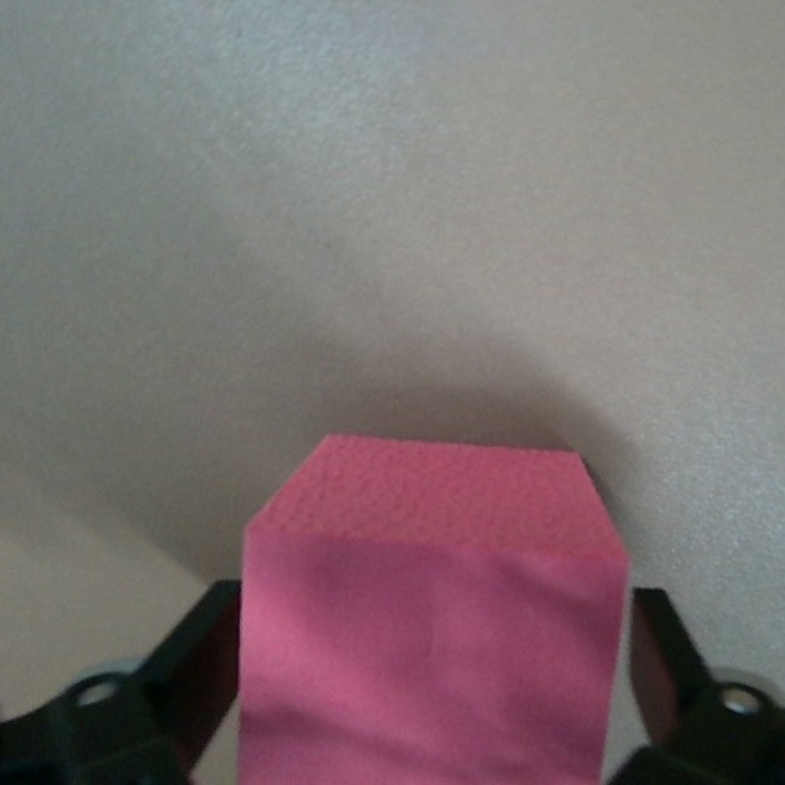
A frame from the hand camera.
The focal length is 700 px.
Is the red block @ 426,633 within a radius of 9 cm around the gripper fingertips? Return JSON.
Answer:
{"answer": true}
